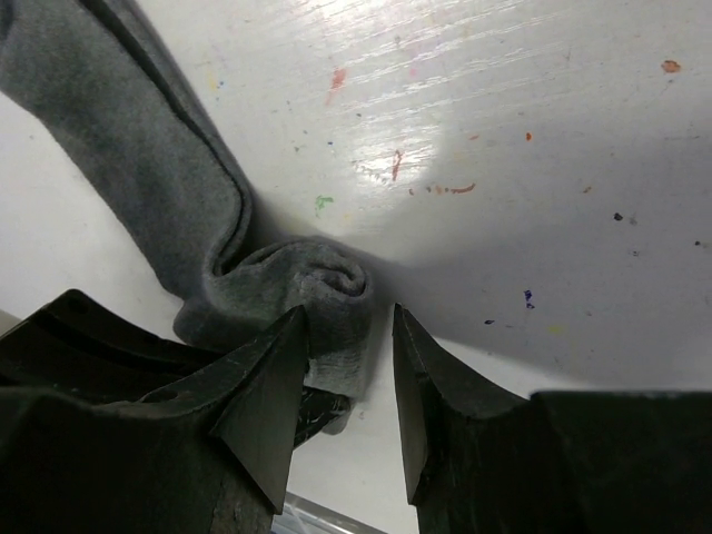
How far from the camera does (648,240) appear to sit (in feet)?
0.32

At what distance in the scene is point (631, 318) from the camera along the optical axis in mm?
109

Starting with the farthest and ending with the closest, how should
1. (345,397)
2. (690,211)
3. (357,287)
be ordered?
(345,397) > (357,287) > (690,211)

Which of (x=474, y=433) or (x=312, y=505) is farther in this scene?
(x=312, y=505)

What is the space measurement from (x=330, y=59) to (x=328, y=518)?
0.29 meters

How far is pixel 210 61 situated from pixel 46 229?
0.21 m

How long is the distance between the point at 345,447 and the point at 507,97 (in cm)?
19.0

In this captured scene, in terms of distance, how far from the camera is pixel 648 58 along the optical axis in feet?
0.26

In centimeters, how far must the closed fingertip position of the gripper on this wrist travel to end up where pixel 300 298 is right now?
1.8

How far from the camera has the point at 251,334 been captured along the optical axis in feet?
0.59

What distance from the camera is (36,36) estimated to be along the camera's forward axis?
13.9 centimetres

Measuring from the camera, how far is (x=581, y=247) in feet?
0.34

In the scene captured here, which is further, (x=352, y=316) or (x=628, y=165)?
(x=352, y=316)

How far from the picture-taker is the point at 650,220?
0.09m

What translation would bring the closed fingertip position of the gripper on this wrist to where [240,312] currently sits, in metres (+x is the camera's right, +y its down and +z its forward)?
(-0.043, 0.000, 0.021)

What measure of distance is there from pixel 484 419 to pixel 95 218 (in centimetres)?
24.2

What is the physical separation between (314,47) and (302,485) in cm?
27.0

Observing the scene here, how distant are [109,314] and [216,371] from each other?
4.66 inches

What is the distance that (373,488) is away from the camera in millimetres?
236

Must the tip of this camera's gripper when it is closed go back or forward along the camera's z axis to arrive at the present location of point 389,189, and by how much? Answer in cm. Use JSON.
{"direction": "back", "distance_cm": 2.5}

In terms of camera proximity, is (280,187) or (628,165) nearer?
(628,165)

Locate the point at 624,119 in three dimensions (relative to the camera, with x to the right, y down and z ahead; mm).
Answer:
(52, -29, 87)

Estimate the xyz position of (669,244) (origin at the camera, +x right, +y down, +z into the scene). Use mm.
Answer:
(67, -5, 95)

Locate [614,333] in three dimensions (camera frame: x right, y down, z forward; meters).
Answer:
(0.065, 0.018, 0.113)

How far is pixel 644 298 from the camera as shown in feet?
0.34

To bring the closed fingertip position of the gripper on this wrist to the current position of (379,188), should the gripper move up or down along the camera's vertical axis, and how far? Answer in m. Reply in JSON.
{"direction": "up", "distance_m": 0.040}

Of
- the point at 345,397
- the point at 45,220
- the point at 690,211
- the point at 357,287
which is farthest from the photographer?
the point at 45,220
